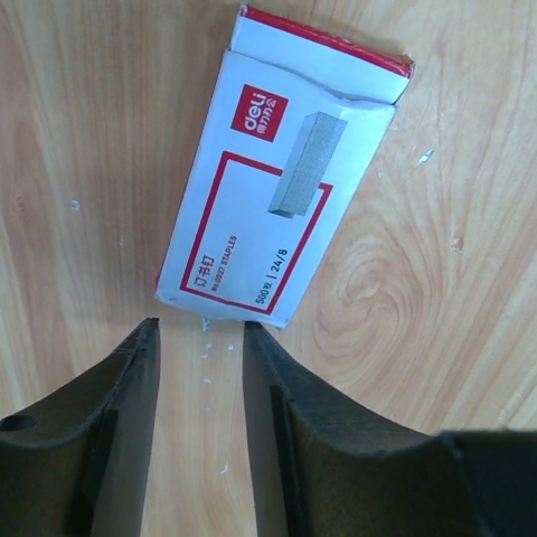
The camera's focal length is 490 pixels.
[request] lateral offset of the red label at (250, 125) from the gripper fingers (centimeters)? Tell me briefly.
[reply] Looks like 1.1 cm to the right.
[request] Robot, how far forward along the approach axis is the red label at (250, 125) from your fingertips (centimeters)? Tell me briefly.
[reply] 1.2 cm more.
